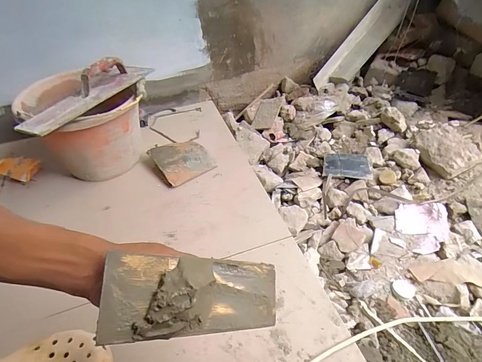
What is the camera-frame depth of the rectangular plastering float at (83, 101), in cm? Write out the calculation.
Edge pixels: (19, 132), (130, 66)
Actual size across the line of sight ≈ 26.8 cm
Size in the image = sqrt((130 - 19)^2 + (132 - 66)^2) = 129 px
Focal length ≈ 310 px
Depth = focal length * actual size / size in the image = 310 * 26.8 / 129 = 64.4 cm
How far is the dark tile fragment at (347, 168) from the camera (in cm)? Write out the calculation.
Edge pixels: (323, 165), (371, 167)
Actual size across the line of sight ≈ 13.0 cm
Size in the image = sqrt((371 - 323)^2 + (167 - 165)^2) = 48 px
Depth = focal length * actual size / size in the image = 310 * 13.0 / 48 = 84.0 cm
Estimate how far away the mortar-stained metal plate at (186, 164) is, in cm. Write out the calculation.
Edge pixels: (159, 170), (204, 147)
Actual size across the line of sight ≈ 13.3 cm
Size in the image = sqrt((204 - 159)^2 + (170 - 147)^2) = 51 px
Depth = focal length * actual size / size in the image = 310 * 13.3 / 51 = 80.8 cm
